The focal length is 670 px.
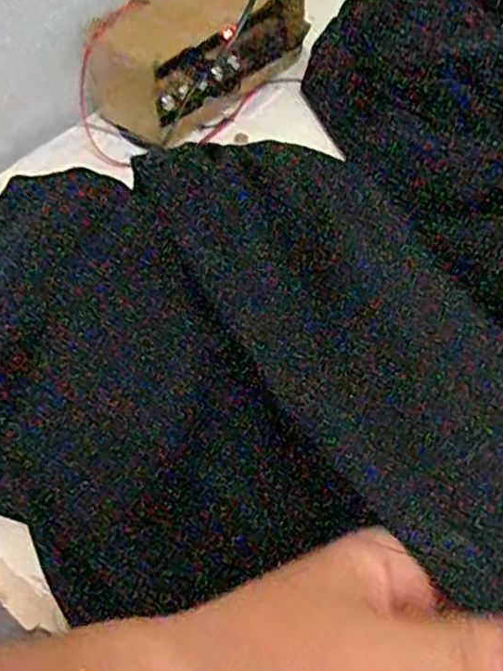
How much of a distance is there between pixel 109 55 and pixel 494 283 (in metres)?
0.317

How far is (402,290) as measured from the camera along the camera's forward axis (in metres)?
0.410

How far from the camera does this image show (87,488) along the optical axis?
1.194 feet

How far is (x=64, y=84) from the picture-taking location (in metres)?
0.533

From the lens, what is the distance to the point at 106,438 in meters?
0.371

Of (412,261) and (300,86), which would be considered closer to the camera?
(412,261)

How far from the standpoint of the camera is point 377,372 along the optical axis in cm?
40.2

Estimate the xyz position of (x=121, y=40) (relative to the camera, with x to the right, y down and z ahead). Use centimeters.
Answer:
(-9.5, -21.4, 49.0)

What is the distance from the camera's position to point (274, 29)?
21.44 inches

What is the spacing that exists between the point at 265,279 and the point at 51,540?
186 millimetres

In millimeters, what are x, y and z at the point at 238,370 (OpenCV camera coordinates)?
(-8, 21, 394)

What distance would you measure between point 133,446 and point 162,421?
0.021m

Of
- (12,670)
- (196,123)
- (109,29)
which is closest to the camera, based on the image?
(12,670)

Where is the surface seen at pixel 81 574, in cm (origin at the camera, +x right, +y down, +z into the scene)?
(-9.0, 12.7, 35.6)

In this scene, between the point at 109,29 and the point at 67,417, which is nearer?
the point at 67,417

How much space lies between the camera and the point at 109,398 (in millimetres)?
375

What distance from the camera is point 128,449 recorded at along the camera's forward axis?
0.373 meters

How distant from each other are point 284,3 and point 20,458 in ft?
1.333

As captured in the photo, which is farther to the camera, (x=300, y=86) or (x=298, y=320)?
(x=300, y=86)

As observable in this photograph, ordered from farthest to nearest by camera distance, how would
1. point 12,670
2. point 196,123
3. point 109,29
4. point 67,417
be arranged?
point 196,123 > point 109,29 > point 67,417 > point 12,670

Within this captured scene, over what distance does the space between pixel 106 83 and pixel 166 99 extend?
0.150ft

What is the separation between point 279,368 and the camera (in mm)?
398
